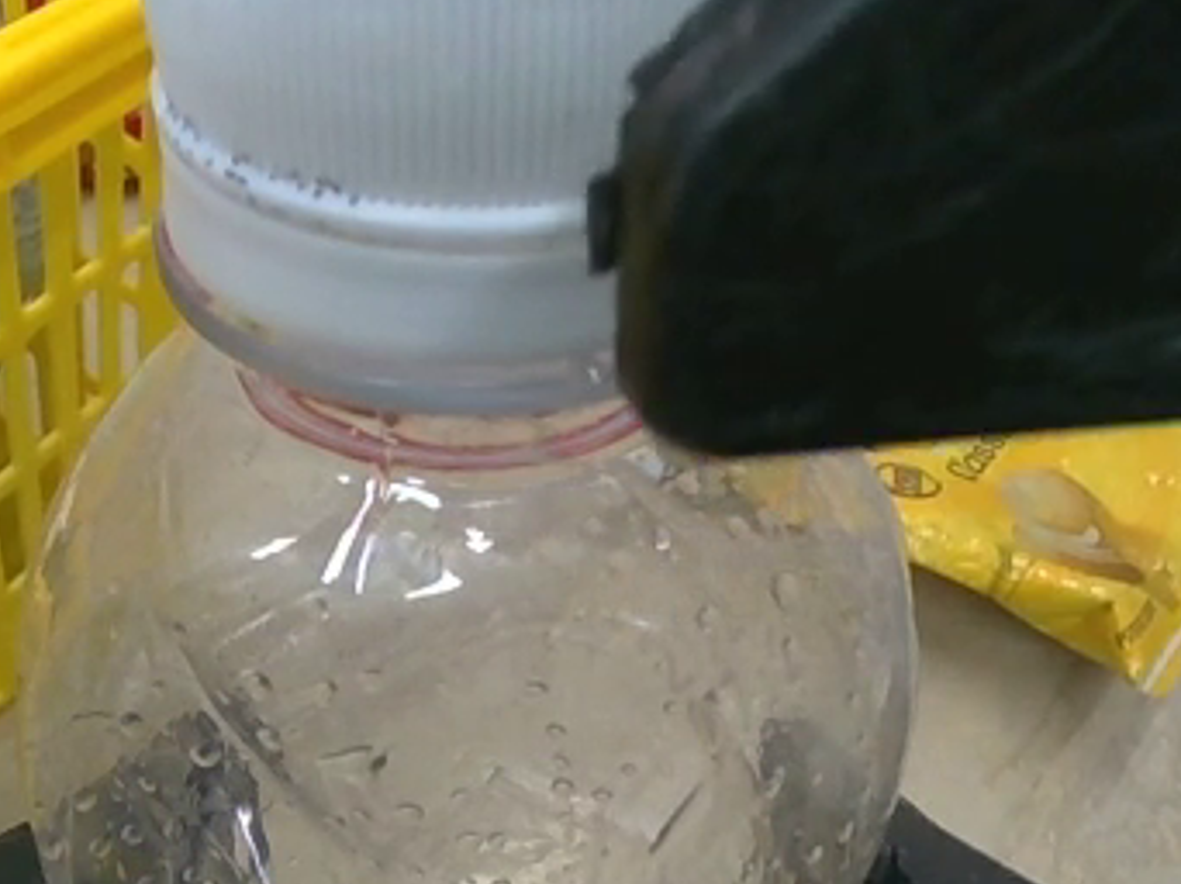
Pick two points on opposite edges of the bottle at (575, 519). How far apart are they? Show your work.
True span ≈ 5.5 cm
Opposite edges: (56, 519), (892, 519)
Span in pixels = 892 - 56 = 836 px
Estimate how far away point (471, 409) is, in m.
0.066
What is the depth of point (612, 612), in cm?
7.3
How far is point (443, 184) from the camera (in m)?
0.057
